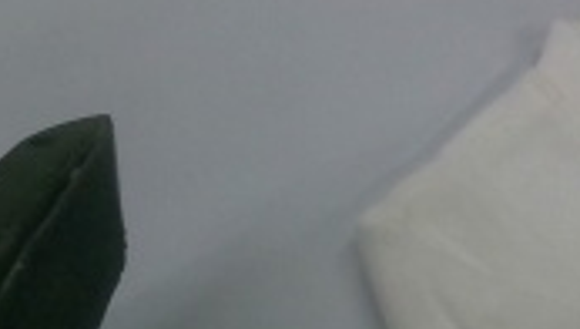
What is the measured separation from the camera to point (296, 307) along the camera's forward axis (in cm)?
13.2

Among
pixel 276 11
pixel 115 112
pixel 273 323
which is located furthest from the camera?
pixel 276 11

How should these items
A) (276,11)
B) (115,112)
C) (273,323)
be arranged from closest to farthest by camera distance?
1. (273,323)
2. (115,112)
3. (276,11)

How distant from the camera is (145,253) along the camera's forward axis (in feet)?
0.440

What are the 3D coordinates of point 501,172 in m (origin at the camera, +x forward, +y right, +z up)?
(0.153, 0.045, -0.002)

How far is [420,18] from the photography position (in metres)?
0.178

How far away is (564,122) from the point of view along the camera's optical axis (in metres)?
0.166

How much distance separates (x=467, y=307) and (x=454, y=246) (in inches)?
0.48

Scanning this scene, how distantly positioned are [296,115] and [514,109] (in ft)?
0.168

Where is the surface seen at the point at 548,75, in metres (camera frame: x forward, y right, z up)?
(0.174, 0.063, 0.022)

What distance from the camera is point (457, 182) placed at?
148 mm

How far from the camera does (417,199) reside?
0.143m

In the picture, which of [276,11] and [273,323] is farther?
[276,11]

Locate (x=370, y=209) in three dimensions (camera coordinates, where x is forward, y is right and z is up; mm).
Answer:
(141, 16, -9)

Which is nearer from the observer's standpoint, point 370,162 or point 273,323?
point 273,323

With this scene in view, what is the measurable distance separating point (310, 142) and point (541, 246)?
0.051 metres

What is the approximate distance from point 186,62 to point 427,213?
0.203 ft

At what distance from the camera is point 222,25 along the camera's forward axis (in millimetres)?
168

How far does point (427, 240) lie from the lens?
0.138 m

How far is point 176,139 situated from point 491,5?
9.1cm

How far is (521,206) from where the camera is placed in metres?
0.149
